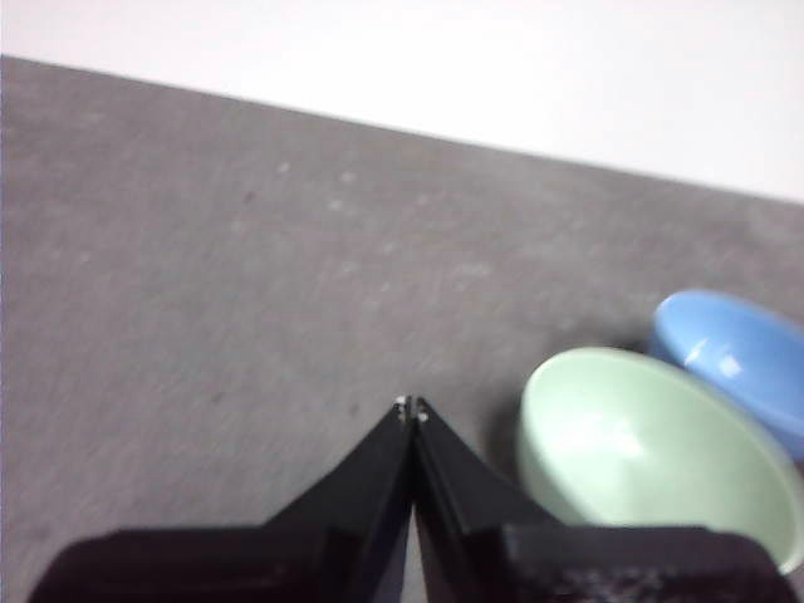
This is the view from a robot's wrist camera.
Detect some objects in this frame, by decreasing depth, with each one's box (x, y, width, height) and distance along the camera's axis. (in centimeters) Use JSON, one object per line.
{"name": "blue bowl", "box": [649, 290, 155, 170], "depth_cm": 44.0}
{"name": "light green bowl", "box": [516, 348, 288, 225], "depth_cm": 33.8}

